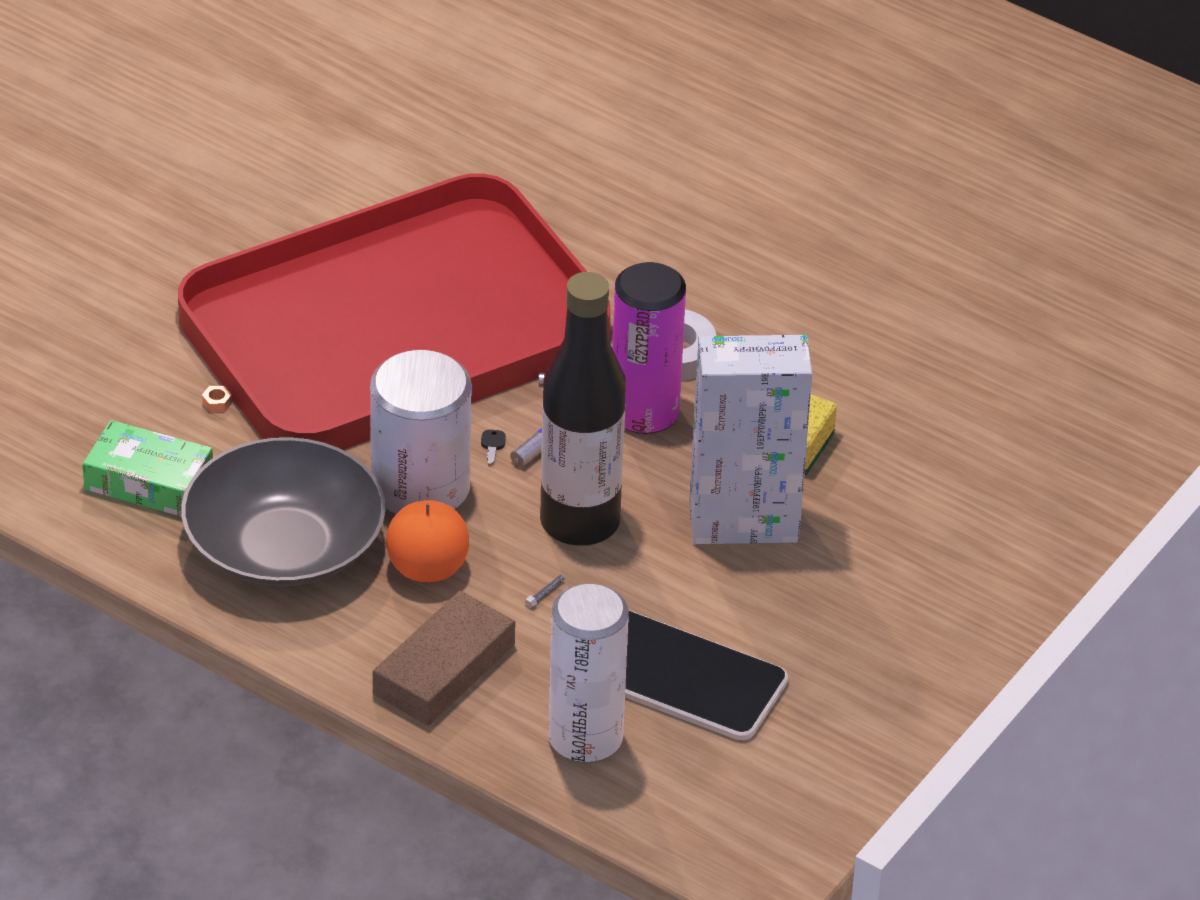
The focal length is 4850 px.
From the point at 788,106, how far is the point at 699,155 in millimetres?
98

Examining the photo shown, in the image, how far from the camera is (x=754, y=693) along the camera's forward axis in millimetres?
3470

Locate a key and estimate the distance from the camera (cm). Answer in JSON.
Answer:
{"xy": [492, 443], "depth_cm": 365.6}

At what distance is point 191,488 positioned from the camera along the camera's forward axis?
3566 mm

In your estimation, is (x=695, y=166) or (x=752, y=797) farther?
(x=695, y=166)

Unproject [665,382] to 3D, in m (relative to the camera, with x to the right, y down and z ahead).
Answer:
(0.049, -0.051, 3.636)

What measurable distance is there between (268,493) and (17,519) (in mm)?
186

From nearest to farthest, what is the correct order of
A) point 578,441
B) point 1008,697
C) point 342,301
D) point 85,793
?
point 1008,697, point 578,441, point 342,301, point 85,793

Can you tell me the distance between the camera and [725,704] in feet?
11.355

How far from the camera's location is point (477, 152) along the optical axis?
3905mm

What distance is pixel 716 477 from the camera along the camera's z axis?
354.1 centimetres

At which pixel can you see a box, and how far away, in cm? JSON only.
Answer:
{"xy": [749, 438], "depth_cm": 351.5}

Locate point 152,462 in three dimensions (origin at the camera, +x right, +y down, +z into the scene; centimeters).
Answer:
(-33.2, 0.9, 359.6)

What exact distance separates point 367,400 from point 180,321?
169mm

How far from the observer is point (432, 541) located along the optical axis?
351.4 centimetres

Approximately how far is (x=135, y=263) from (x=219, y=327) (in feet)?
0.338

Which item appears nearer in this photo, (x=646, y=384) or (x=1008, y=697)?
(x=1008, y=697)

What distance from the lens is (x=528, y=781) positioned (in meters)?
3.414

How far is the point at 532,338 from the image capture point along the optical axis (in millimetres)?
3742
